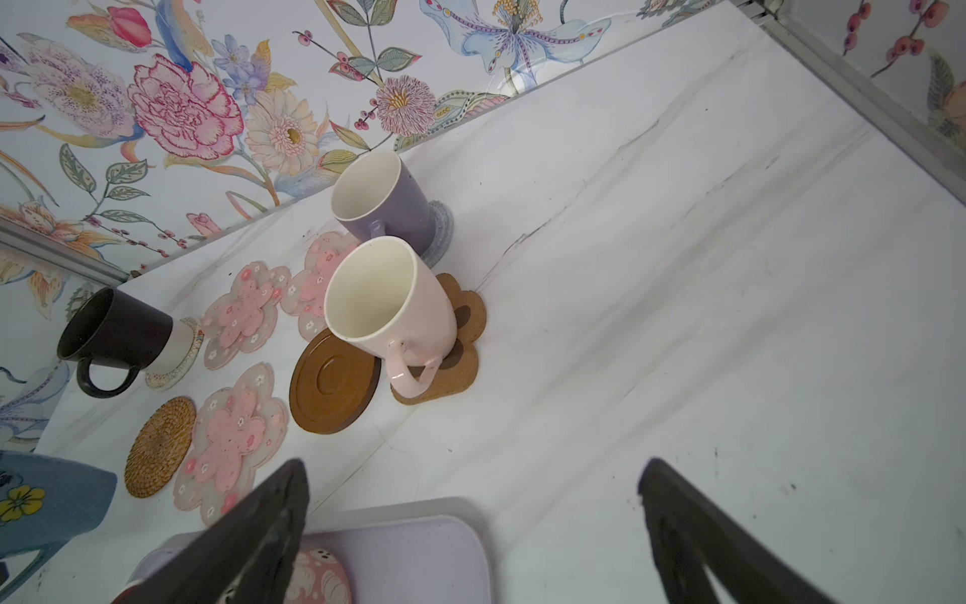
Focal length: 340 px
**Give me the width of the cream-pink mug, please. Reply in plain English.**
Approximately 7.0cm.

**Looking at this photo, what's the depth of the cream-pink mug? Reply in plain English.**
Its depth is about 28.6cm.

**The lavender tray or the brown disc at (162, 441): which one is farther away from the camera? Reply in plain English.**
The brown disc, I'd say.

